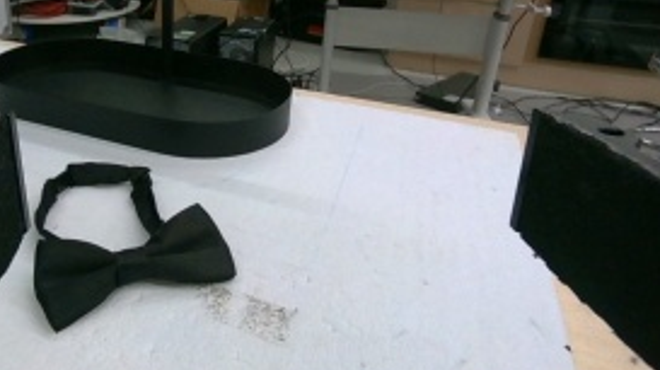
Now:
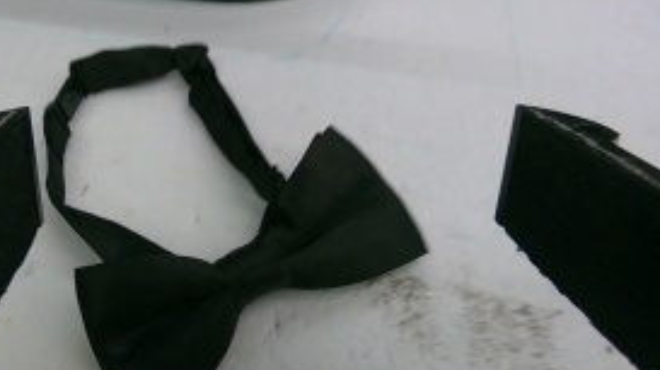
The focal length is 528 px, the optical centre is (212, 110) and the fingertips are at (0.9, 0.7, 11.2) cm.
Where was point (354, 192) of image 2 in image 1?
[201, 236]
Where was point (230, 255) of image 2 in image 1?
[122, 250]
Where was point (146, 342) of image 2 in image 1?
[64, 284]
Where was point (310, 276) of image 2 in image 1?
[163, 270]
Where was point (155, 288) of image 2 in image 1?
[77, 257]
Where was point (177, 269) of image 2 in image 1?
[91, 250]
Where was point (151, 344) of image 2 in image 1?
[66, 286]
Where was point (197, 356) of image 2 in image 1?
[89, 296]
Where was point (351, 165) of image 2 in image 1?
[204, 224]
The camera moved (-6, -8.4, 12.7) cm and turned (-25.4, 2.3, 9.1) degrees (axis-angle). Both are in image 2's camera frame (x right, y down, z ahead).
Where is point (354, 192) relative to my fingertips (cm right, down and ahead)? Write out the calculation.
Same point in image 1: (201, 236)
Lens distortion: small
Without the rotation = (201, 236) rotated by (25.4, -2.3, -9.1) degrees = (181, 1)
Shift in y = 1 - 192 = -191 px
Pixels from centre = 1 - 110 = -109 px
Depth = (focal length * move down - pixels from centre * move ahead) / shift = (528 * (-8.4) - (-109) * 12.7) / (-191) = (-4435.2 - (-1384.3)) / (-191) = -3050.9 / (-191) = 16.0 cm
Right of the camera = (x - centre x) * depth / focal length = (354 - 212) * 16.0 / 528 = 4.3 cm
Down from the camera = (y - centre y) * depth / focal length = (192 - 110) * 16.0 / 528 = 2.5 cm
From the fingertips = (right, down, depth) - fingertips = (4.3, 2.5, 16.0) - (0.9, 0.7, 11.2) = (3.4, 1.8, 4.8) cm
If I closed now, would that point be between the fingertips? no
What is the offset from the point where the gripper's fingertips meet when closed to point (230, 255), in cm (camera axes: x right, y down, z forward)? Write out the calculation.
Same point in image 1: (122, 250)
Lens distortion: small
Without the rotation = (122, 250) rotated by (25.4, -2.3, -9.1) degrees = (106, 27)
Shift in y = 27 - 255 = -228 px
Pixels from centre = 27 - 110 = -83 px
Depth = (focal length * move down - pixels from centre * move ahead) / shift = (528 * (-8.4) - (-83) * 12.7) / (-228) = (-4435.2 - (-1054.1)) / (-228) = -3381.1 / (-228) = 14.8 cm
Right of the camera = (x - centre x) * depth / focal length = (230 - 212) * 14.8 / 528 = 0.5 cm
Down from the camera = (y - centre y) * depth / focal length = (255 - 110) * 14.8 / 528 = 4.1 cm
From the fingertips = (right, down, depth) - fingertips = (0.5, 4.1, 14.8) - (0.9, 0.7, 11.2) = (-0.4, 3.4, 3.6) cm
If I closed now, would that point be between the fingertips? no
